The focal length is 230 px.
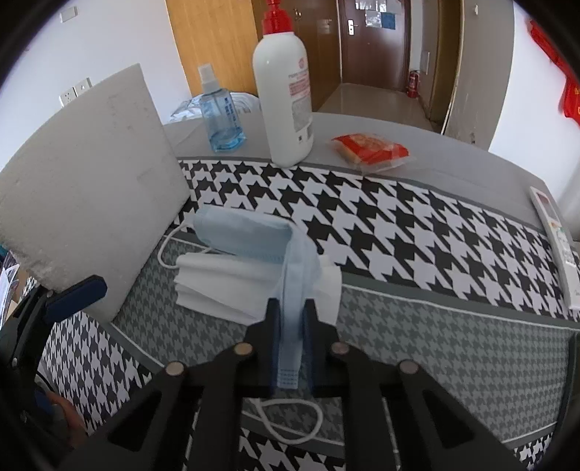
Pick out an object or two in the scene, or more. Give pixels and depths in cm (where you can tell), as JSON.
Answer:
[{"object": "red snack packet", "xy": [369, 149], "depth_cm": 21.6}, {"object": "houndstooth table cover", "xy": [418, 233], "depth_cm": 17.0}, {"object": "white pump bottle", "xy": [284, 90], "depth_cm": 17.4}, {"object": "white remote", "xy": [556, 243]}, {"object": "blue face mask", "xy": [250, 236], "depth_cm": 13.7}, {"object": "small blue spray bottle", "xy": [220, 115], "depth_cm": 25.1}]

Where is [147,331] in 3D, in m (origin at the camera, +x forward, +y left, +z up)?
(0.141, 0.114, -0.075)

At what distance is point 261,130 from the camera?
31.3 centimetres

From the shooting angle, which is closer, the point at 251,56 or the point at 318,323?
the point at 318,323

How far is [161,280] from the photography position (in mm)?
170

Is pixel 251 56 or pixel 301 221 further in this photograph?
pixel 251 56

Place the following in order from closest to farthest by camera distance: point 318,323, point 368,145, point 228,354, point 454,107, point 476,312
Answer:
point 228,354 < point 318,323 < point 476,312 < point 368,145 < point 454,107

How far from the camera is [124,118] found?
0.404ft

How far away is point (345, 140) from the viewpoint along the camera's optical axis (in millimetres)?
237

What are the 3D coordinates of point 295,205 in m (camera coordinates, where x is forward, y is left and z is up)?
(0.205, -0.005, 0.028)

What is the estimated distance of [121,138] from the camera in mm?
128

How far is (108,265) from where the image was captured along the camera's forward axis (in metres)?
0.141

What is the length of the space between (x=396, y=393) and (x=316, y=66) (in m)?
2.467

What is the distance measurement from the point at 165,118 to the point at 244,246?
146.1 cm

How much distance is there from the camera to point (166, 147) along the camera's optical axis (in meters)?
0.178

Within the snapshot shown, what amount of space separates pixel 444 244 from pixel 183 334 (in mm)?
220

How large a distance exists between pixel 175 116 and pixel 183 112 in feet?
0.202

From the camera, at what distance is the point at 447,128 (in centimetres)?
137.7
